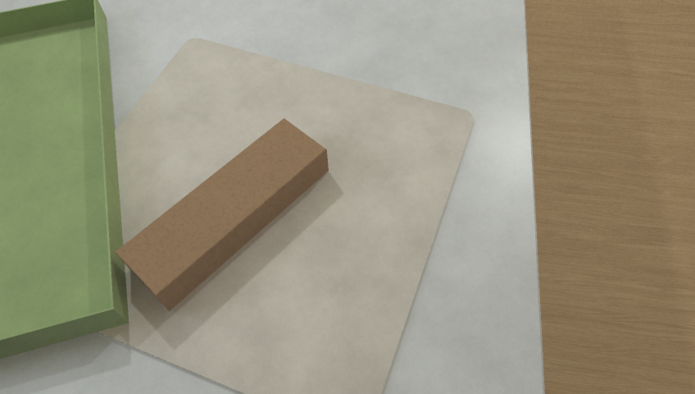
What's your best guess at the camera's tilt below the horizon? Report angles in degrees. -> 58 deg
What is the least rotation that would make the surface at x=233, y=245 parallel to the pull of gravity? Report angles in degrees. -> 0 deg
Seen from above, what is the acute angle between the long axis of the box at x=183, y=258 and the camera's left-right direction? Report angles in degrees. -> 47 deg
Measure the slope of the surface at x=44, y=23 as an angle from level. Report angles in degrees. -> 89 deg
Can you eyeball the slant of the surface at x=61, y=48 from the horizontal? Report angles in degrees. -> 0 deg
